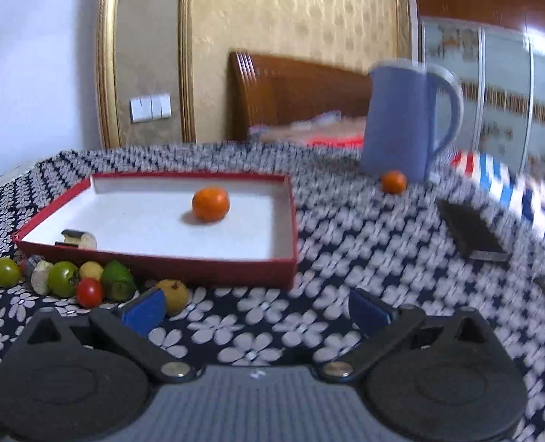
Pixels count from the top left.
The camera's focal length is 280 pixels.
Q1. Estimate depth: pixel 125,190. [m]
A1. Looks like 0.391m.

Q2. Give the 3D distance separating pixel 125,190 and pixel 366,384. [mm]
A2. About 431mm apart.

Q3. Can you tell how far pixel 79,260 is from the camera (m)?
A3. I'd estimate 0.218m.

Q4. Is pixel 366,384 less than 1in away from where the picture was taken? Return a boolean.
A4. false

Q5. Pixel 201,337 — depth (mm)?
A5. 175mm or so.

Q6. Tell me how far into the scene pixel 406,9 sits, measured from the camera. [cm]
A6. Estimated at 202.2cm.

